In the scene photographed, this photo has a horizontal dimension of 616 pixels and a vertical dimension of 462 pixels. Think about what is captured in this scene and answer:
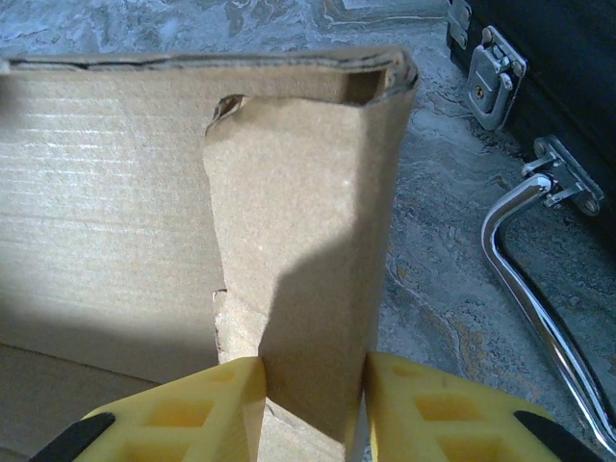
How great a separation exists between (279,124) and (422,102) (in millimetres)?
159

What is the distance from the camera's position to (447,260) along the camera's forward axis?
166 millimetres

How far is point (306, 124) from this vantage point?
0.062m

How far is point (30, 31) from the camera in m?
0.325

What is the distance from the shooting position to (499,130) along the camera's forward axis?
0.178m

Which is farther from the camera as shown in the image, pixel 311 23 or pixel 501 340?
pixel 311 23

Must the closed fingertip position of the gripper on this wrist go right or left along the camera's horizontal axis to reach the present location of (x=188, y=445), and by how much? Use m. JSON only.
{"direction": "left", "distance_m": 0.020}

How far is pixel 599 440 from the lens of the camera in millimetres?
127

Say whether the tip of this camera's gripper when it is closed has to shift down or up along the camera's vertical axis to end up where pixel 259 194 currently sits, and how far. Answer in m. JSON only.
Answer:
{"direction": "up", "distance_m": 0.042}

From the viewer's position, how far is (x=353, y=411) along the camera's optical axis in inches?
3.40

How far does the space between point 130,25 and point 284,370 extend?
312mm

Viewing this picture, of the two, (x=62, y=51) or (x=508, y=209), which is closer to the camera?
(x=508, y=209)

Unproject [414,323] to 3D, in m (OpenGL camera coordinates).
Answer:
(0.045, -0.039, -0.159)

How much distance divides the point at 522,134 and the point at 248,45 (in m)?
0.180

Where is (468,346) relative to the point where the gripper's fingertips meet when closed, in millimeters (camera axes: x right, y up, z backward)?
(63, -11, -58)

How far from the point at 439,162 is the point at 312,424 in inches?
5.49

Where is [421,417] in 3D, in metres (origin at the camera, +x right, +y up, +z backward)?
(0.019, -0.031, -0.063)

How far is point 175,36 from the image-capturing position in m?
0.273

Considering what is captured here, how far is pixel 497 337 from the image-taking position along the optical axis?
15.0 centimetres

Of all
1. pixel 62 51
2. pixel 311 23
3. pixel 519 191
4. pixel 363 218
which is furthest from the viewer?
pixel 62 51

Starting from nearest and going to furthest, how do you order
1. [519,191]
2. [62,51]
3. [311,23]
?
[519,191], [311,23], [62,51]

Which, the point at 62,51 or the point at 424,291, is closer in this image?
the point at 424,291

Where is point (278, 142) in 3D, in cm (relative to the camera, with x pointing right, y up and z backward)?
(-0.5, 1.5, -6.6)

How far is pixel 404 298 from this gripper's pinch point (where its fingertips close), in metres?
0.082

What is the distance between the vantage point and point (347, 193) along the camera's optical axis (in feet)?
0.207

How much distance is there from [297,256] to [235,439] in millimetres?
35

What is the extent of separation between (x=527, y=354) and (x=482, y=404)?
3.84 inches
